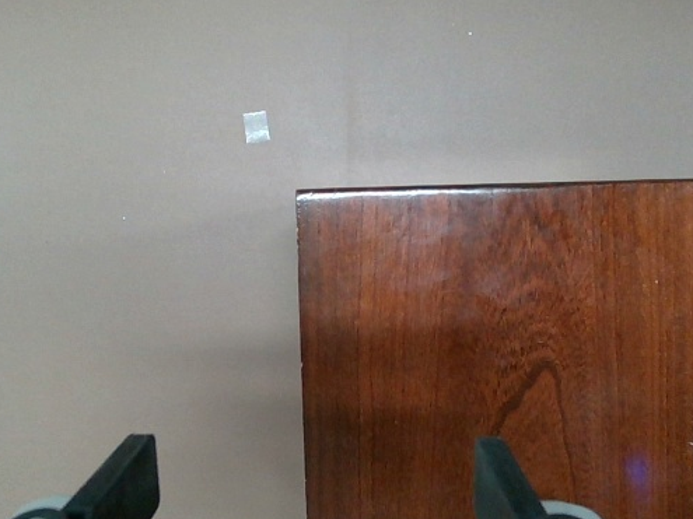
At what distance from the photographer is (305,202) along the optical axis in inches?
13.52

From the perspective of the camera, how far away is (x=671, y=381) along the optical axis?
0.351 metres

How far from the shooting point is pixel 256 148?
1.797ft

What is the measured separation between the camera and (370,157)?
549mm

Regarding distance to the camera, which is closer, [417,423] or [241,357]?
[417,423]

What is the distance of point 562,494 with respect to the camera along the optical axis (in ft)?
1.172

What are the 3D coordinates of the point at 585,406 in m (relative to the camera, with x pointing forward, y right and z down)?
(0.353, 0.154, 0.095)

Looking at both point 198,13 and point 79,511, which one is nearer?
point 79,511

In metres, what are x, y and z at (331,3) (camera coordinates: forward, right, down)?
(0.538, -0.016, -0.253)

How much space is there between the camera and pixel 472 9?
0.539 metres

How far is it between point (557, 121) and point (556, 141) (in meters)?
0.020

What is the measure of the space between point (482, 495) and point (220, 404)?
1.520 feet

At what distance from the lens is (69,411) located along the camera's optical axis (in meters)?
0.566

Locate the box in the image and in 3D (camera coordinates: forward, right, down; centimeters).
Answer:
(500, 378), at (35.1, 9.9, 7.7)

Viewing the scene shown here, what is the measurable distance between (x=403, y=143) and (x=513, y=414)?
0.971 ft

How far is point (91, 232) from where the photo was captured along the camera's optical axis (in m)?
0.553

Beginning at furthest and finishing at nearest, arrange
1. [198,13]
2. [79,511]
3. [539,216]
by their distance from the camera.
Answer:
1. [198,13]
2. [539,216]
3. [79,511]

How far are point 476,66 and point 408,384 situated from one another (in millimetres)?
343
